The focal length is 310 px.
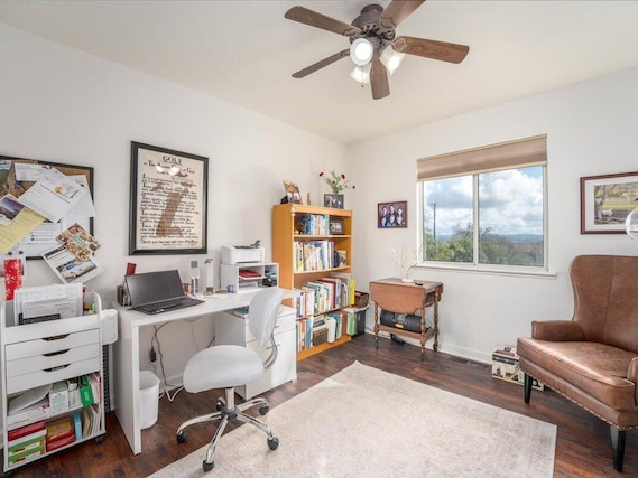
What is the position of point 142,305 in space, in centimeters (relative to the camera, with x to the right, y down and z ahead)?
(-118, 44, 210)

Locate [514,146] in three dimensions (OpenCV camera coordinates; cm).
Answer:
(182, -86, 281)

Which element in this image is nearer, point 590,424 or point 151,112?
point 590,424

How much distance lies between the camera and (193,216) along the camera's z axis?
2627mm

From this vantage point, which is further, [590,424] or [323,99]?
[323,99]

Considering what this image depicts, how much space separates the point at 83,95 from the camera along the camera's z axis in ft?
6.94

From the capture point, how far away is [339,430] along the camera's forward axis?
1925mm

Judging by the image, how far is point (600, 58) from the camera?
2092 millimetres

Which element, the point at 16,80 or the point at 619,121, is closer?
the point at 16,80

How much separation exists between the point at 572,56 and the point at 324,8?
5.76 feet

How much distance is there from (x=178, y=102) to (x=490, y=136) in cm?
282

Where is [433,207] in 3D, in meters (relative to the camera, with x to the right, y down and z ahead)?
(1.29, -0.35, 3.42)

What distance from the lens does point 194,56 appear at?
215 centimetres

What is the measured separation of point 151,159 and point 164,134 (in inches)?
9.5

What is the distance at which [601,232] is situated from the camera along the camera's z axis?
2.35 m

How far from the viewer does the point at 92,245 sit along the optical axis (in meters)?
2.14

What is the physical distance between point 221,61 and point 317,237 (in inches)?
77.3

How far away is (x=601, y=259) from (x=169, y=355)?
11.2 ft

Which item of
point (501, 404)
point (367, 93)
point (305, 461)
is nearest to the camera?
point (305, 461)

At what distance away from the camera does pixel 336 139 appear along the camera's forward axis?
12.8 feet

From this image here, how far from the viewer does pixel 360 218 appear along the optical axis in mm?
3975

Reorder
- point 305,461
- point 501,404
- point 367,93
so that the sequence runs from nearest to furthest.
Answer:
1. point 305,461
2. point 501,404
3. point 367,93

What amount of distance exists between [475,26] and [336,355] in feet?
9.47
